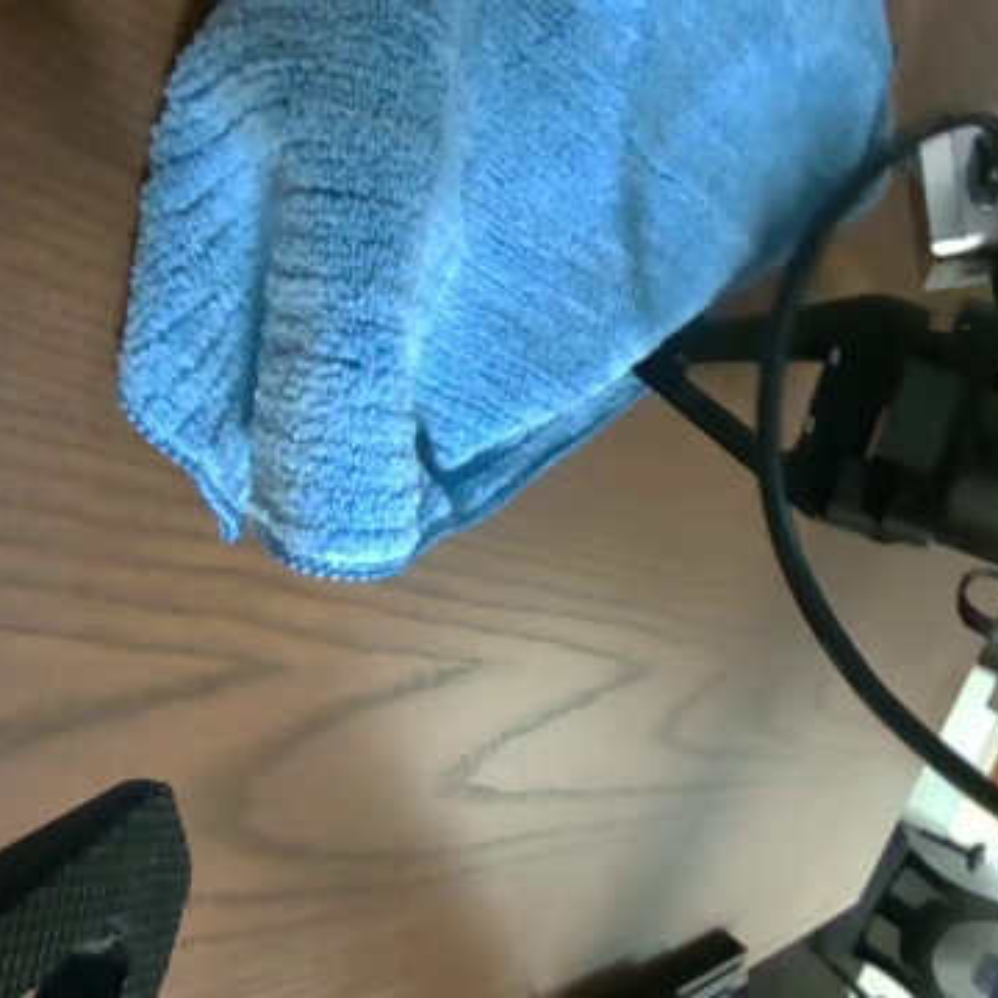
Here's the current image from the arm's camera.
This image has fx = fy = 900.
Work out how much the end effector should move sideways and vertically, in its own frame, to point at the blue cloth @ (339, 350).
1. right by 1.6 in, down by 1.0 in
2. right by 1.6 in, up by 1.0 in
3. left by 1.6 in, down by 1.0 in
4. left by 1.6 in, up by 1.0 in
4
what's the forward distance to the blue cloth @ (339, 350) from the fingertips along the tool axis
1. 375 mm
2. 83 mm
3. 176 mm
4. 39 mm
2
